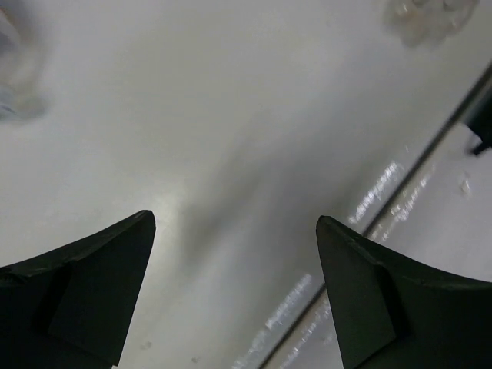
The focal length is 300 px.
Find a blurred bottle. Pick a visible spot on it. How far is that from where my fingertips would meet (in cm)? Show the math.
Where the fingertips would meet: at (233, 221), depth ~ 14.9 cm
Blurred bottle: at (430, 17), depth ~ 27.2 cm
Ahead = object depth - fingertip depth = 27.2 - 14.9 = 12.3 cm
Right of the fingertips ~ 17.4 cm
Down from the fingertips ~ -17.1 cm
Distance = sqrt(ahead**2 + right**2 + down**2) = sqrt(12.3**2 + 17.4**2 + (-17.1)**2) = 27.3 cm
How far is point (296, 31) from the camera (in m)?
0.262
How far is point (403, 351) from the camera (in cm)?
7.0
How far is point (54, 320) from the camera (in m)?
0.075
